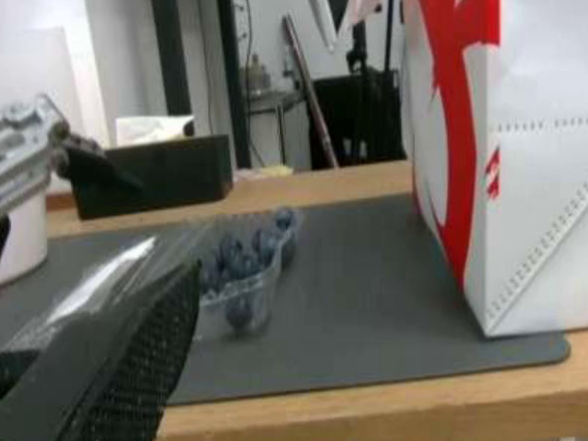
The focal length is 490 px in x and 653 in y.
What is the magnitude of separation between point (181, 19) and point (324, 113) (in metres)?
1.691

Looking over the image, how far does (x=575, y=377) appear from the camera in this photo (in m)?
0.229

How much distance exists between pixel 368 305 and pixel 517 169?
131mm

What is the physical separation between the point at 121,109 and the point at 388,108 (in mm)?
1725

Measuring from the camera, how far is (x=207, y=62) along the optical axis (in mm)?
1393

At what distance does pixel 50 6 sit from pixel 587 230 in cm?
97.5

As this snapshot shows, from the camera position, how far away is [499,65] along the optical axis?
0.824ft

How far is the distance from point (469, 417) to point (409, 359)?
0.050 m

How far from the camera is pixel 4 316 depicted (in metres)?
0.456

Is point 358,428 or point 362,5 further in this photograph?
point 362,5

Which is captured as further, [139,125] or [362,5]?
[139,125]

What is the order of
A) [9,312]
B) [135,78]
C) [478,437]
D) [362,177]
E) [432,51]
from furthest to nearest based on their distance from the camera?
[135,78] > [362,177] > [9,312] > [432,51] > [478,437]

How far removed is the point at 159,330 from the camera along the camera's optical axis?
10.0 cm

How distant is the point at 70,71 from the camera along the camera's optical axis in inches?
37.32

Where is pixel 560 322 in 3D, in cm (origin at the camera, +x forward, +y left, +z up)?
(27.0, -16.0, -4.6)

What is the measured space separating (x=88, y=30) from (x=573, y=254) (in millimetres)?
935

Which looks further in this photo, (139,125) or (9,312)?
(139,125)

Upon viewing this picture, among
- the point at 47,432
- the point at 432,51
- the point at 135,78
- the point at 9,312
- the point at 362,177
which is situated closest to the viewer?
the point at 47,432

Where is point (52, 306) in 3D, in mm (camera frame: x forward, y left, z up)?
(450, 208, -57)

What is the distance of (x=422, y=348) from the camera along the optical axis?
279 mm

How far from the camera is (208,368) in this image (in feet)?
0.995

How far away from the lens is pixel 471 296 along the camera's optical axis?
0.967 feet

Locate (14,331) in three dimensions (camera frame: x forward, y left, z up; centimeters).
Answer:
(41.6, 22.2, -6.8)
